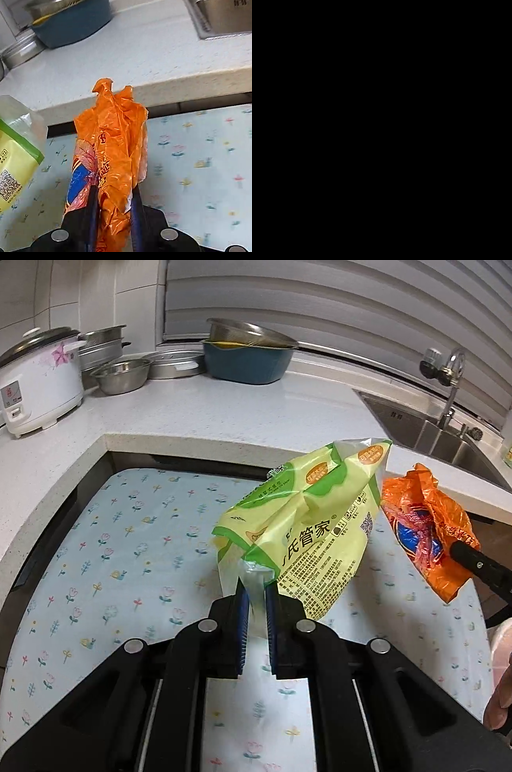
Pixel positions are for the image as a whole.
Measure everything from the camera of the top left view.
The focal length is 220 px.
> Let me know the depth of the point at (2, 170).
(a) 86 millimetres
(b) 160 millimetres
(b) 160 millimetres
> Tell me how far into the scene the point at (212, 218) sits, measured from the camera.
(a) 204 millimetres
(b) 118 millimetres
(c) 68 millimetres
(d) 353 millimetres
(a) 204 millimetres
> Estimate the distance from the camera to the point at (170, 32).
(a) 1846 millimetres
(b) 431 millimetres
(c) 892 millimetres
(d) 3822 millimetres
(b) 431 millimetres
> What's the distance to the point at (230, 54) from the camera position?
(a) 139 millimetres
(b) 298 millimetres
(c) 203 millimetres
(b) 298 millimetres
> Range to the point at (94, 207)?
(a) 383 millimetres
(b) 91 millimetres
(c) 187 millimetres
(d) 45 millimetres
(b) 91 millimetres
